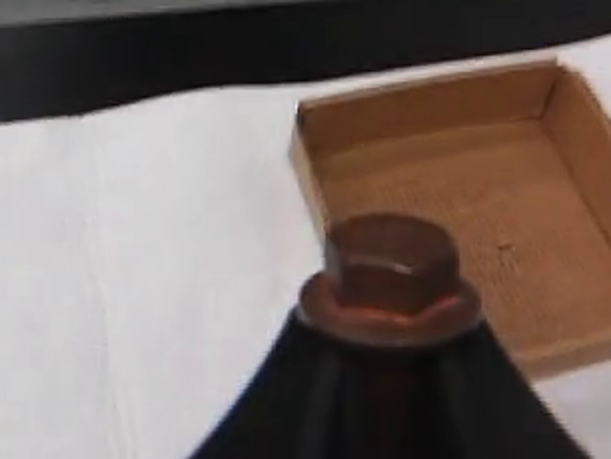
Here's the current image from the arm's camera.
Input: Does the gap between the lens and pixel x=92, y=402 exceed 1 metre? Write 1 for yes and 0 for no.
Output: 0
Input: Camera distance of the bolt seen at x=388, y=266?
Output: 10 centimetres.
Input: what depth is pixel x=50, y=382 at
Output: 44 centimetres.
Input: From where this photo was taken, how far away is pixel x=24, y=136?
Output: 50 centimetres.
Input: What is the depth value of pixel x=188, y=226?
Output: 49 centimetres.
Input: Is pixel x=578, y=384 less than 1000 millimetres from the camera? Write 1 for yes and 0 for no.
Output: 1
